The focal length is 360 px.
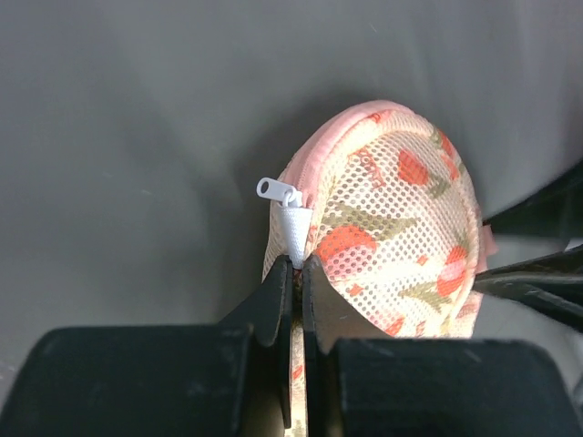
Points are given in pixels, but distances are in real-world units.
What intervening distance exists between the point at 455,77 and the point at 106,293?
0.237 meters

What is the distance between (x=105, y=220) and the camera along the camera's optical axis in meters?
0.141

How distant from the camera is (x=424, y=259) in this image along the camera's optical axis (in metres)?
0.175

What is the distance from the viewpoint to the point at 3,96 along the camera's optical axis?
12.0 cm

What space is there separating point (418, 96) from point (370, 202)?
0.321 feet

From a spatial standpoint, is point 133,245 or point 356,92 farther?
point 356,92

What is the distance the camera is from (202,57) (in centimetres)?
15.1

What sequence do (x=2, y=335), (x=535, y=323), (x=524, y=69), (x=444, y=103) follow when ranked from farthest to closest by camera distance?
(x=535, y=323), (x=524, y=69), (x=444, y=103), (x=2, y=335)

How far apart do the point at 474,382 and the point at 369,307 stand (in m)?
0.133

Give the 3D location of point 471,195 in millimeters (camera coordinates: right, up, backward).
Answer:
(100, 14, -201)

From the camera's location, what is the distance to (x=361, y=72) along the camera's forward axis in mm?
194

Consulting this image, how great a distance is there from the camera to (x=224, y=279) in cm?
17.0

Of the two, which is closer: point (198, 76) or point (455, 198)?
point (198, 76)

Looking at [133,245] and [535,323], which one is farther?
[535,323]

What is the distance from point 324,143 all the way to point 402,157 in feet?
0.161

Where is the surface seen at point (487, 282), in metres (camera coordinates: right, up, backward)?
(0.113, -0.038, -0.209)

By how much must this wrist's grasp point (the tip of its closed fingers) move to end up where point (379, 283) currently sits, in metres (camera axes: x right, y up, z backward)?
(0.037, -0.010, -0.013)

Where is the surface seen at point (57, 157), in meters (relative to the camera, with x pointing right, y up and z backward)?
(-0.088, 0.023, -0.130)

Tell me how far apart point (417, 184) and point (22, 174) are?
165 millimetres

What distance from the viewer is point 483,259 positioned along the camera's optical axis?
0.706 feet

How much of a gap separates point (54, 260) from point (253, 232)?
0.271 feet

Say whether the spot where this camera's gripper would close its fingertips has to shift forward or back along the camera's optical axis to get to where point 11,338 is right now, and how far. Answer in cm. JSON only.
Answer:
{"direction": "back", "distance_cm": 1.9}

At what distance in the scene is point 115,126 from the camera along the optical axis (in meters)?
0.138

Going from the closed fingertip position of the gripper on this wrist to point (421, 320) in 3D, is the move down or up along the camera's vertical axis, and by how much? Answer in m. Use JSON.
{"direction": "down", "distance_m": 0.032}

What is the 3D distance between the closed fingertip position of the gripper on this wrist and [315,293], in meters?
0.049

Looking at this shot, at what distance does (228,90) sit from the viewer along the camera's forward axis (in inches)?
6.24

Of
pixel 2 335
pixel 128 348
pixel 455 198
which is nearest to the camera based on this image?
pixel 128 348
